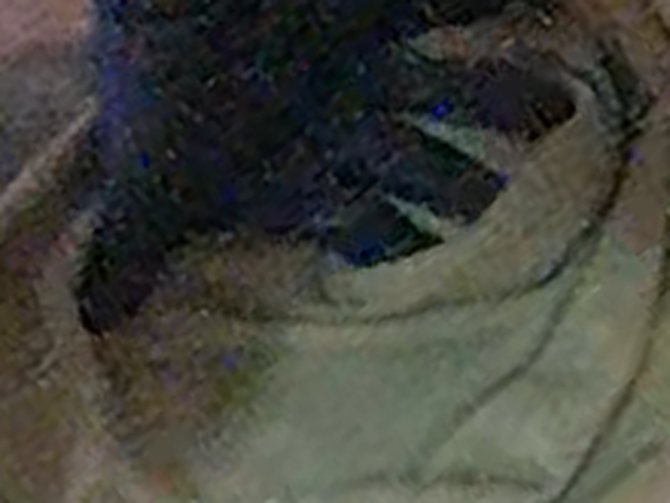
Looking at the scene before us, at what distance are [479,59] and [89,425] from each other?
0.567 ft

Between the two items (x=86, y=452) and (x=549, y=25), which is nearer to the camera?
(x=86, y=452)

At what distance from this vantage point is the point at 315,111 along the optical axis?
0.554 meters

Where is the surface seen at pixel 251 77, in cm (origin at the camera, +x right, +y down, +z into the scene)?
(-2.7, -5.5, 55.2)

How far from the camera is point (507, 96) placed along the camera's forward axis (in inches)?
22.21

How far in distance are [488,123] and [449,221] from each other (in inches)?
1.41

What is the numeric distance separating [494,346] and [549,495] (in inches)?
1.89

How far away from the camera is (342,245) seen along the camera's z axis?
1.783 ft

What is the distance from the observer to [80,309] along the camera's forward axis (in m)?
0.528

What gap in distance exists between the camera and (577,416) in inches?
20.93

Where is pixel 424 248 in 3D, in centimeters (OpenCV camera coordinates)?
(2.8, -0.1, 54.7)

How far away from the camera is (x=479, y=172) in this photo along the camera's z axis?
55.6 cm

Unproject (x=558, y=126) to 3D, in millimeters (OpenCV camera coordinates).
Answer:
(72, -40, 562)

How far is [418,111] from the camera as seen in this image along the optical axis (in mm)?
558

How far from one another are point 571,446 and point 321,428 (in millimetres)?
77

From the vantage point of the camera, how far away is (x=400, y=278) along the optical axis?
0.541 metres

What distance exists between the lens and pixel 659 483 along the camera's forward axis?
0.530 m

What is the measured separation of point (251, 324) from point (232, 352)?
10 millimetres

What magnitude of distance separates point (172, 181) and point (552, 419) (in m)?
0.137
